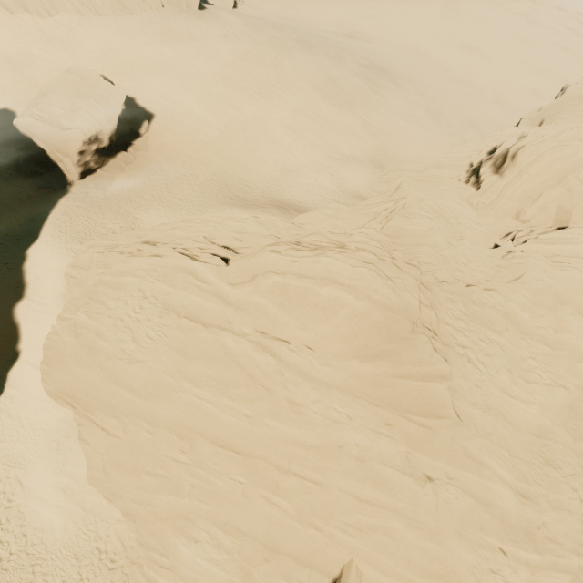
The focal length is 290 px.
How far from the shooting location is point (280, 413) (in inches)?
498

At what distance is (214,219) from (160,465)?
50.1 ft

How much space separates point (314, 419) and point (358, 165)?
113 ft

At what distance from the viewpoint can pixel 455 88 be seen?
213ft

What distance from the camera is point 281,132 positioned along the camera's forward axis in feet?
119

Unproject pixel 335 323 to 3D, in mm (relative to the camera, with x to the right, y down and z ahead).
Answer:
(1876, 1373, 12375)

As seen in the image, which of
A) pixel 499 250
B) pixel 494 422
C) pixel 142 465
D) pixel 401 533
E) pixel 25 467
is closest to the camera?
pixel 401 533

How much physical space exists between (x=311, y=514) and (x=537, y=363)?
12.4 m

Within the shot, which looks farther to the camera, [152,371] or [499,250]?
[499,250]

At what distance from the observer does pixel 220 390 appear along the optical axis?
13156 mm

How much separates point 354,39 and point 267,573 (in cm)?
9416

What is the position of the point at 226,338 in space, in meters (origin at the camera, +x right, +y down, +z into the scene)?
(-2.94, 2.11, 13.14)

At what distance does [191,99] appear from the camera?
34344 millimetres

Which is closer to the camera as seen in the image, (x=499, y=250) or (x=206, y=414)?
(x=206, y=414)

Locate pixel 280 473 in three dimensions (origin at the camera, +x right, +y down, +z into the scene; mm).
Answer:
(-510, 8139, 13055)

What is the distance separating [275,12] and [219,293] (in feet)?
298

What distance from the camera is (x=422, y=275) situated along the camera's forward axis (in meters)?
14.5

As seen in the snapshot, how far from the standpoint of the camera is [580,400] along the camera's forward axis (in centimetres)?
1308

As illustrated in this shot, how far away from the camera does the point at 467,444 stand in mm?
10648

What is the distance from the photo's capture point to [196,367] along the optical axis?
13.3 m

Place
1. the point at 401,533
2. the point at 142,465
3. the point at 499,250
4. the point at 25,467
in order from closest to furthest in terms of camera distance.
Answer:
the point at 401,533 → the point at 142,465 → the point at 499,250 → the point at 25,467

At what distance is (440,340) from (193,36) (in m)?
47.8

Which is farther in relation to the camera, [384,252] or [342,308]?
[384,252]
